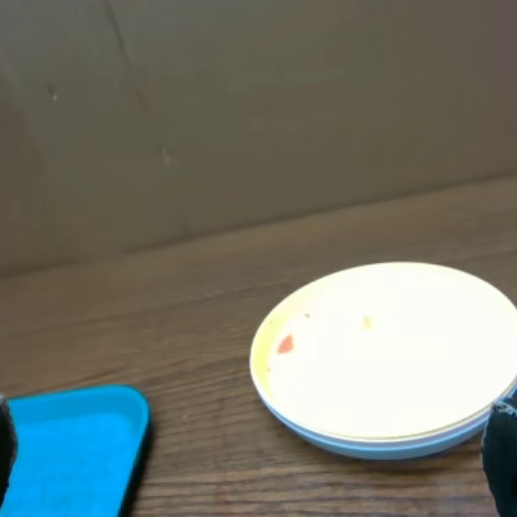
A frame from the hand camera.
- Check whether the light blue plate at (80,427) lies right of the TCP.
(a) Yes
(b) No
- b
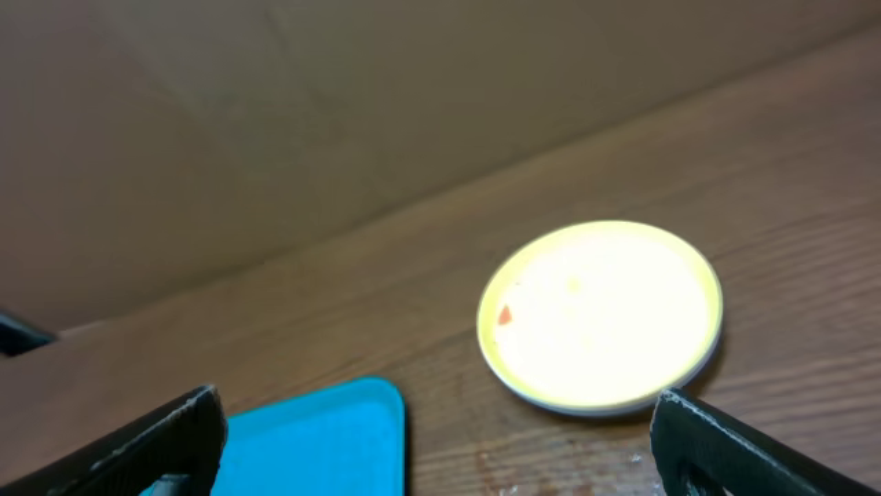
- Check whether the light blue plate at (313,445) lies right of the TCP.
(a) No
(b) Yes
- a
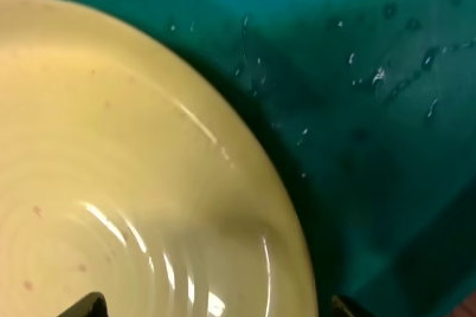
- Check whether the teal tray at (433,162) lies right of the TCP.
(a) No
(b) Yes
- b
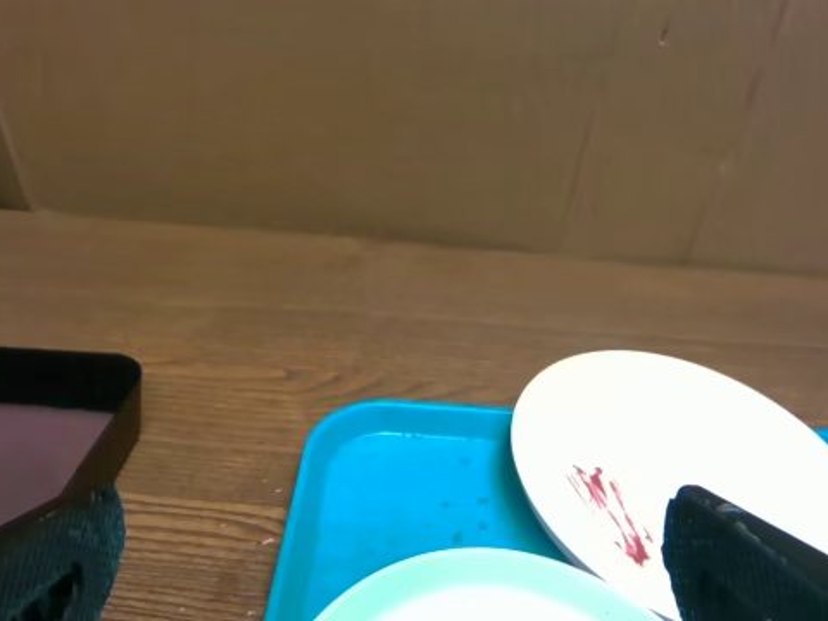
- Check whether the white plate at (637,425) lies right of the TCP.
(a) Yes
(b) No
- a
